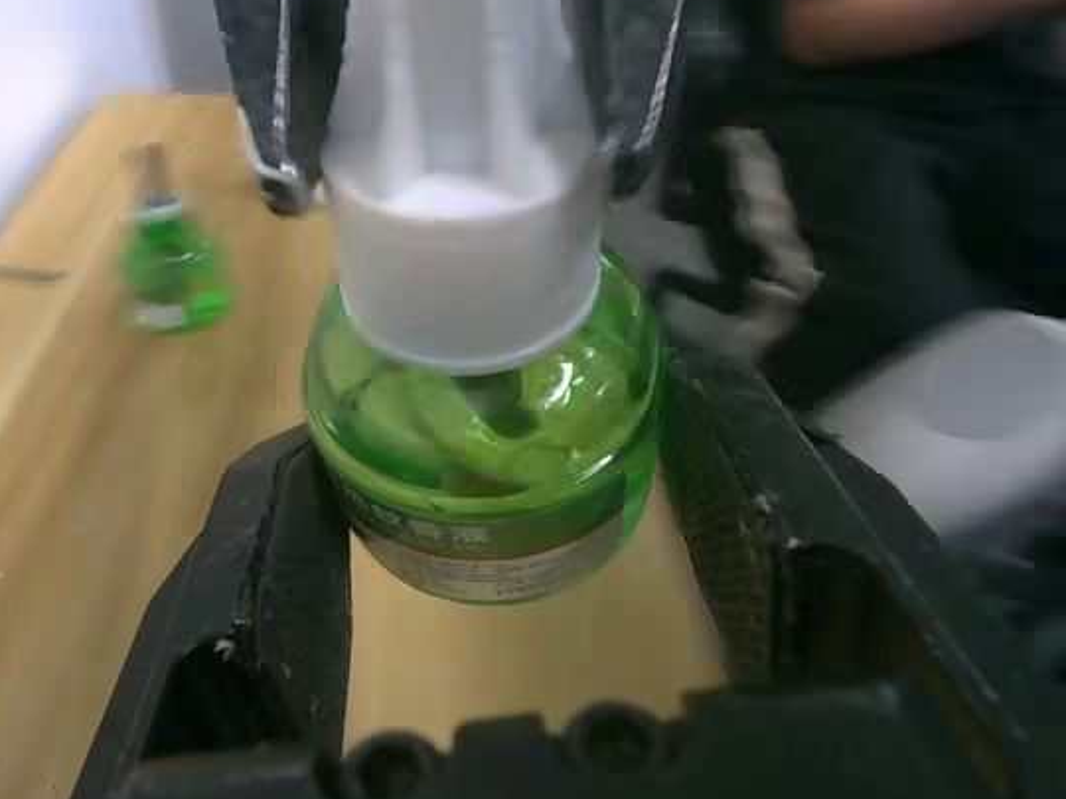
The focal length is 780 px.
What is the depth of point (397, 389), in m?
0.08
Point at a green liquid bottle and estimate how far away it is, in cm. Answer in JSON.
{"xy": [482, 429], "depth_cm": 7.5}
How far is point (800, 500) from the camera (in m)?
0.07
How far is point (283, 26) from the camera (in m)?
0.06
